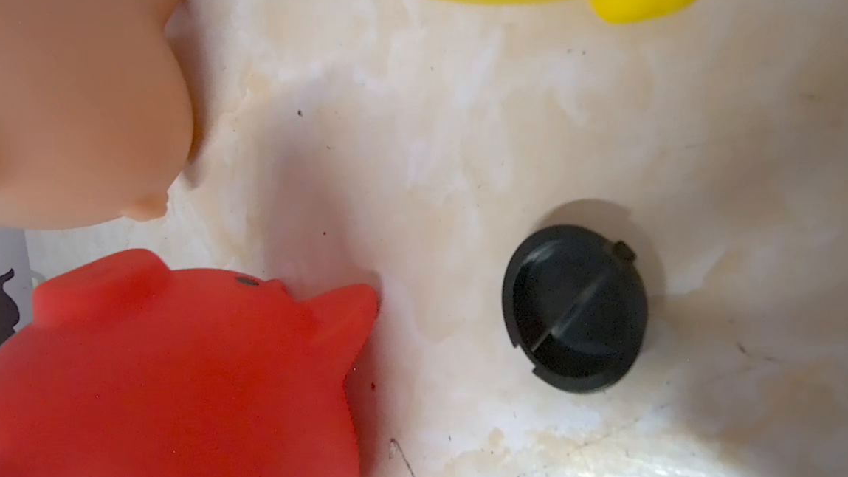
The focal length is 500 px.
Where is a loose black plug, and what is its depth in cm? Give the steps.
Position in the image: (576, 310)
Edges: (574, 225), (574, 393)
Span in pixels = 393 - 225 = 168 px
Actual span ≈ 3.7 cm
Depth = focal length * actual span / span in pixels = 500 * 3.7 / 168 = 11.0 cm
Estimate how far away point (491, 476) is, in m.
0.149
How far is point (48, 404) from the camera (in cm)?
11.2
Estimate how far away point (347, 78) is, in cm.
17.1
